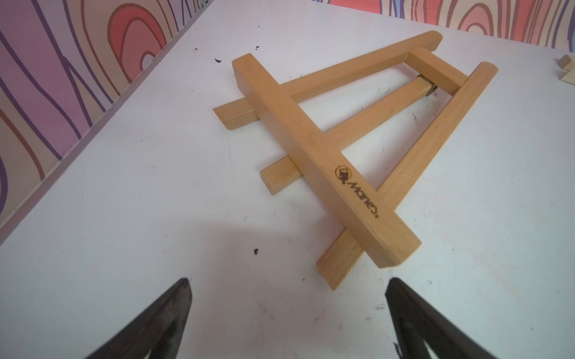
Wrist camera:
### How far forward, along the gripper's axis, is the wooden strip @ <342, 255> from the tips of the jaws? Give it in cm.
Around 3.6 centimeters

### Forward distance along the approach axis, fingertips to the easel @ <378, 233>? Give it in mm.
Around 28 millimeters

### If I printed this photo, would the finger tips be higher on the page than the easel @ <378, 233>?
No

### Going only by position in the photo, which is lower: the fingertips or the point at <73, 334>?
The point at <73, 334>

